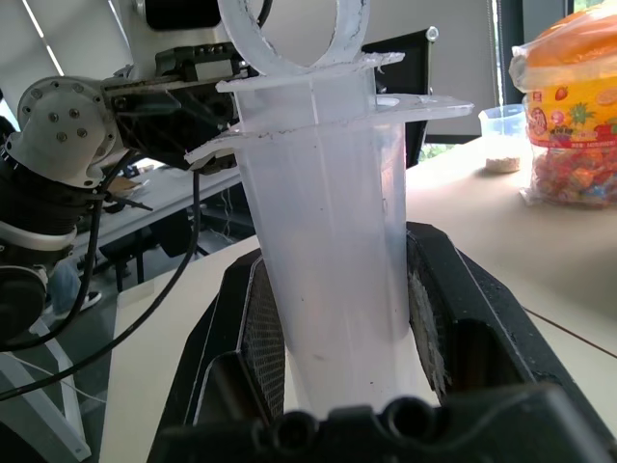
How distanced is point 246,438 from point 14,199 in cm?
25.3

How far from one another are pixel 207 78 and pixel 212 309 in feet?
0.466

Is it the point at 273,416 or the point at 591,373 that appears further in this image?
the point at 591,373

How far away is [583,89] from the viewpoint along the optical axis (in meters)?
0.372

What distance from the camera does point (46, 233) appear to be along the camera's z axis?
0.254 m

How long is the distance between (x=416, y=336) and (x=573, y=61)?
0.424 meters

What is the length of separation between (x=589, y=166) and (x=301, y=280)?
0.446m

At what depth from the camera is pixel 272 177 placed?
73 mm

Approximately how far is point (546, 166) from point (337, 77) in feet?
1.504

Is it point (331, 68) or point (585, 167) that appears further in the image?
point (585, 167)

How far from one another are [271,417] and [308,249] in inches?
1.25

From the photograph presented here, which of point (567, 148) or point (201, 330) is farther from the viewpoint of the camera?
point (567, 148)

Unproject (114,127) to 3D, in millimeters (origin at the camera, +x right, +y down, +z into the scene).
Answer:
(-114, -62, 229)

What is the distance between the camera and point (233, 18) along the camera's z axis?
0.067 m

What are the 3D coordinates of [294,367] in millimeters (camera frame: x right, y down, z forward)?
(-2, 34, 94)

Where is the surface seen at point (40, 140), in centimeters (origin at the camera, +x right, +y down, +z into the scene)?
(-15.4, -5.3, 22.2)

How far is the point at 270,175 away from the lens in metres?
0.073

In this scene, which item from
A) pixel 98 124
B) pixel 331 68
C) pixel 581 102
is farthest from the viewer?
pixel 581 102

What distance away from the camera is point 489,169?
599 mm

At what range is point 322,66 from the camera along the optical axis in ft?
0.225

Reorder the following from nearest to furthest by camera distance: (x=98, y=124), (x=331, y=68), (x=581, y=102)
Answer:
(x=331, y=68)
(x=98, y=124)
(x=581, y=102)

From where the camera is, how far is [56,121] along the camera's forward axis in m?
0.220

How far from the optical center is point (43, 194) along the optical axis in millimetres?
240
